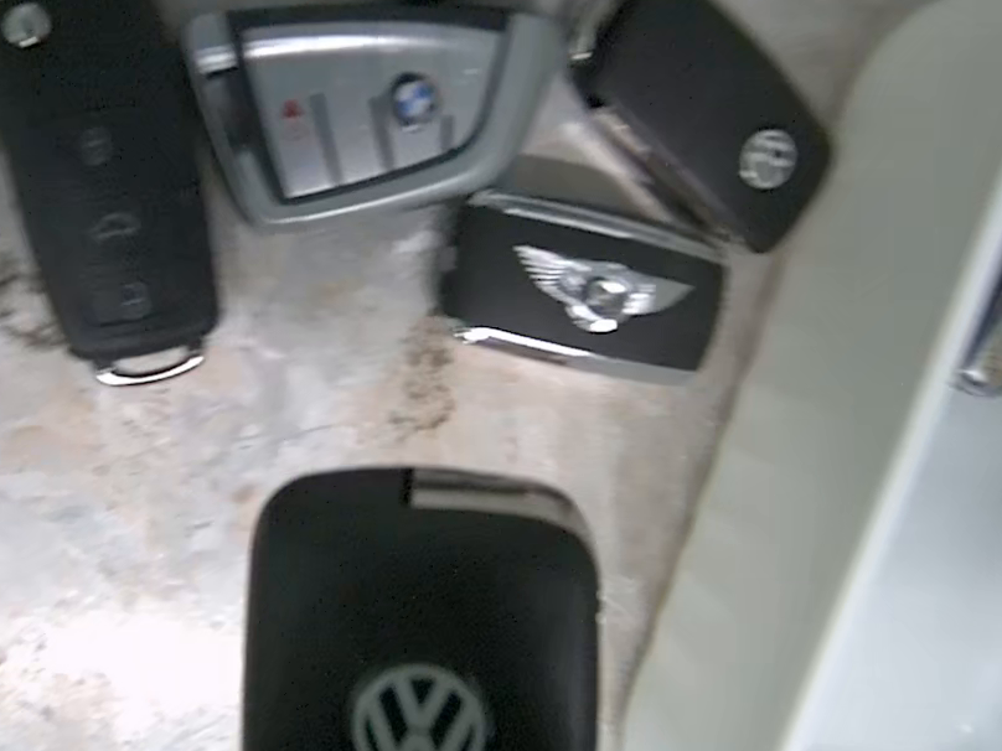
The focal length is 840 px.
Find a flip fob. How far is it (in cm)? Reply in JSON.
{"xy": [91, 104], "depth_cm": 15.2}
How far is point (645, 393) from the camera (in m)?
0.213
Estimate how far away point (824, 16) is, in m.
0.207
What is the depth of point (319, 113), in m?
0.165
